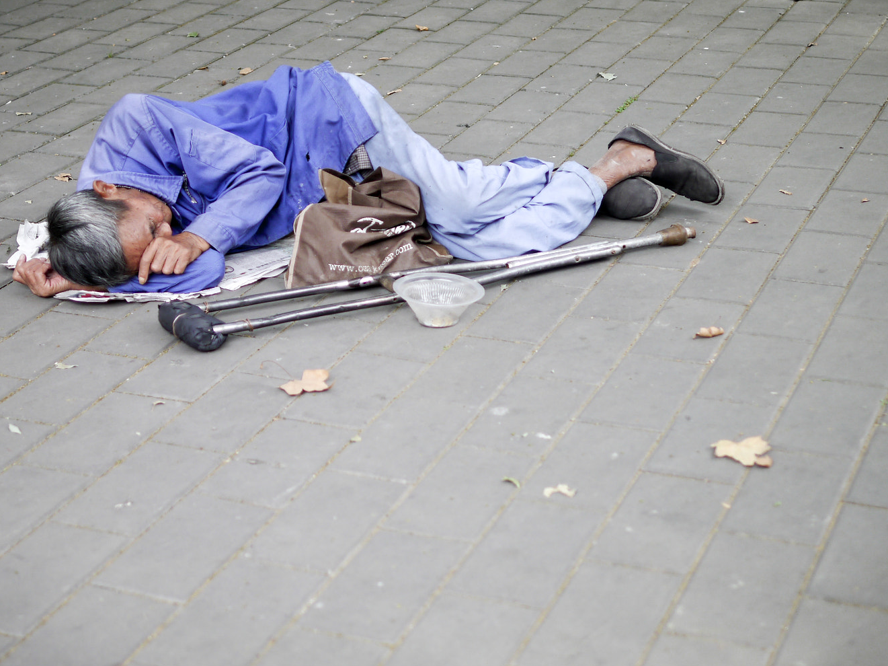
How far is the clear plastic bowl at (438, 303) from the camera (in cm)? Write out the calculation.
Opposite edges: (393, 290), (485, 290)
Physical size ≈ 33.0 cm
Size in the image = 485 - 393 = 92 px
Focal length ≈ 1170 px
Distance from the camera = focal length · physical size / size in the image = 1170 · 33.0 / 92 = 419.7 cm
